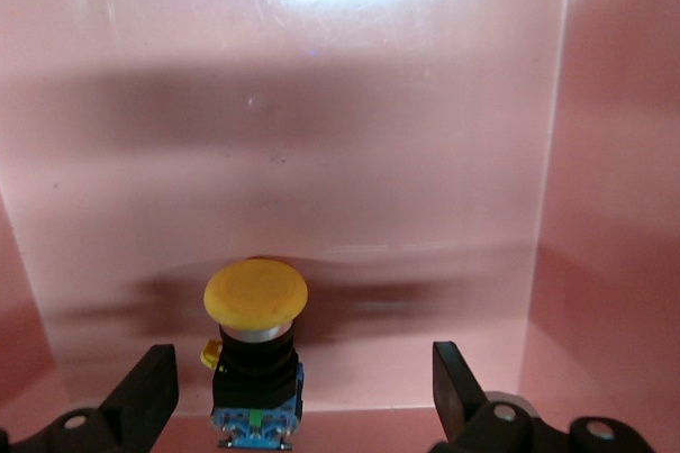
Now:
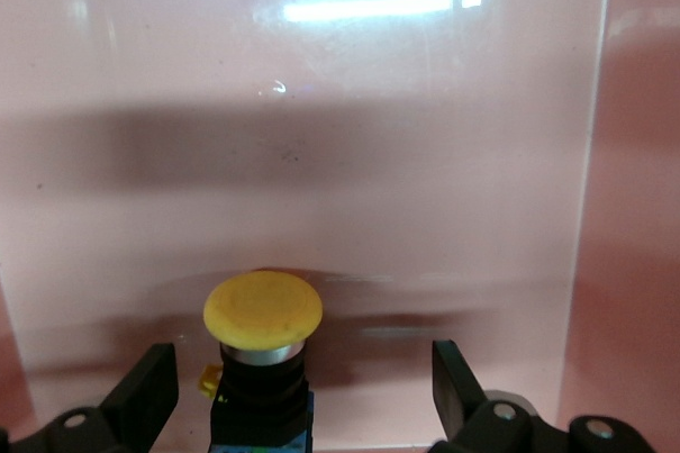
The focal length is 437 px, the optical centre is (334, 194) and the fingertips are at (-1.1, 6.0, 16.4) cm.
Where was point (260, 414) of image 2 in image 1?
[254, 382]
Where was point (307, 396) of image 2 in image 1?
[296, 366]
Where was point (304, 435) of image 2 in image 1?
[294, 399]
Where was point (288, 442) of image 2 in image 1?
[280, 405]
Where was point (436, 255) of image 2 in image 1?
[414, 229]
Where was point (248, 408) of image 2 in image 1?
[245, 378]
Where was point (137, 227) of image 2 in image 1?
[142, 198]
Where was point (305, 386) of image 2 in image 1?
[294, 358]
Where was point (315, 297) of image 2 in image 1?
[301, 283]
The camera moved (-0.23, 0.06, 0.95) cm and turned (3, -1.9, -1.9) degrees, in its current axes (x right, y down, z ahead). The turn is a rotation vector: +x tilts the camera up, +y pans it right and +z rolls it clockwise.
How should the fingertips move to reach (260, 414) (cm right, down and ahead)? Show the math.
Match in image 1: (254, 382)
Lens distortion: small, but there's too little parallax to triangulate reliably
Estimated depth ≈ 14.4 cm
Right of the camera = (x − centre x) × depth / focal length = (260 − 334) × 14.4 / 437 = -2.4 cm
Down from the camera = (y − centre y) × depth / focal length = (414 − 194) × 14.4 / 437 = 7.2 cm
Offset = (right, down, depth) − fingertips = (-2.4, 7.2, 14.4) − (-1.1, 6.0, 16.4) = (-1.3, 1.2, -2.0) cm
Would the fingertips close on that exact spot? maybe
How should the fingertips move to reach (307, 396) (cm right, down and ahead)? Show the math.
Match in image 1: (296, 366)
Lens distortion: small
Corrected for the turn = (296, 366) rotated by (-3, 1.9, 1.9) degrees = (304, 391)
Parallax in y = 391 − 396 = -5 px, too small to triangulate
Estimated depth ≈ 15.6 cm
Right of the camera = (x − centre x) × depth / focal length = (307 − 334) × 15.6 / 437 = -1.0 cm
Down from the camera = (y − centre y) × depth / focal length = (396 − 194) × 15.6 / 437 = 7.2 cm
Offset = (right, down, depth) − fingertips = (-1.0, 7.2, 15.6) − (-1.1, 6.0, 16.4) = (0.1, 1.2, -0.8) cm
Would the fingertips close on that exact spot? maybe
